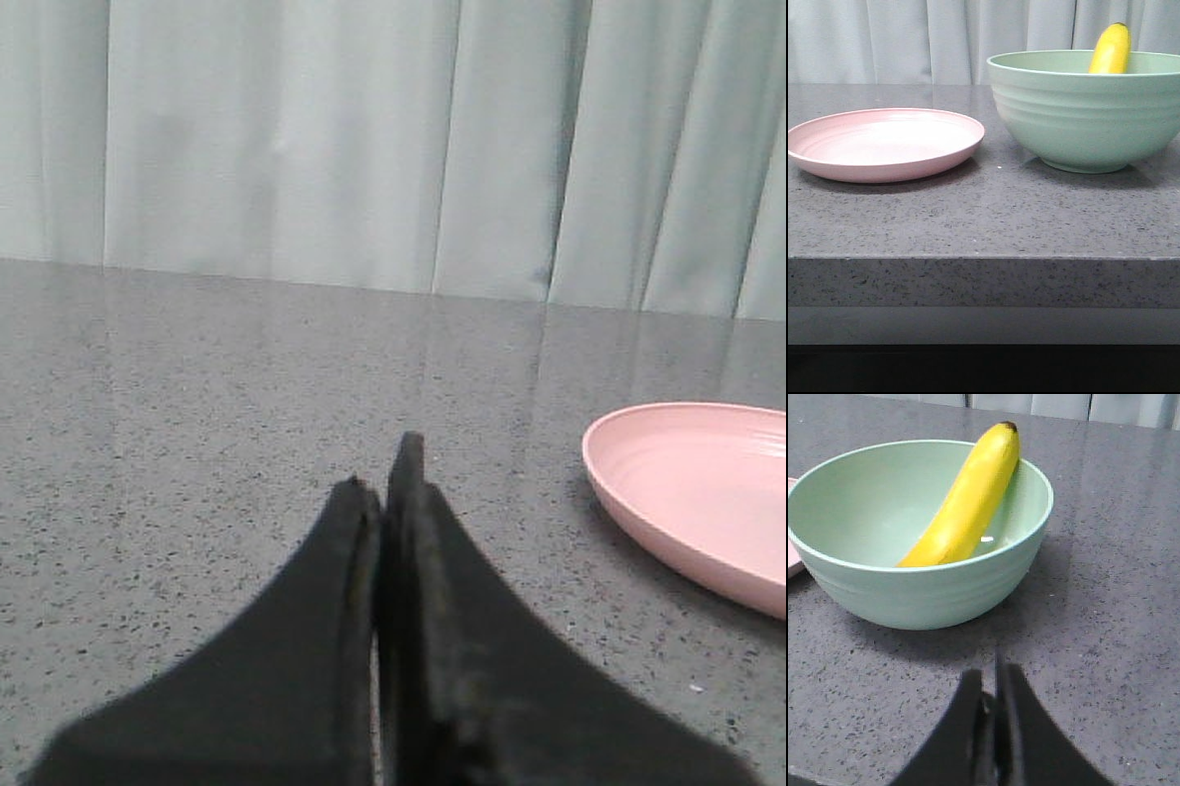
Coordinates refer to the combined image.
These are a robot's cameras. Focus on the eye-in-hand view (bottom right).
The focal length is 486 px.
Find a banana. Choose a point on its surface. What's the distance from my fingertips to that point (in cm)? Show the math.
Where the fingertips would meet: at (996, 705), depth ≈ 11.7 cm
Banana: at (964, 498), depth ≈ 38.6 cm
Ahead = object depth − fingertip depth = 38.6 − 11.7 = 26.9 cm
Right of the fingertips ≈ -1.8 cm
Down from the fingertips ≈ -9.0 cm
Total distance = √(ahead² + right² + down²) = √(26.9² + (-1.8)² + (-9.0)²) = 28.4 cm
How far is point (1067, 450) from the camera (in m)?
0.655
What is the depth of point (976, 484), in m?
0.385
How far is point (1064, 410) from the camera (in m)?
0.745
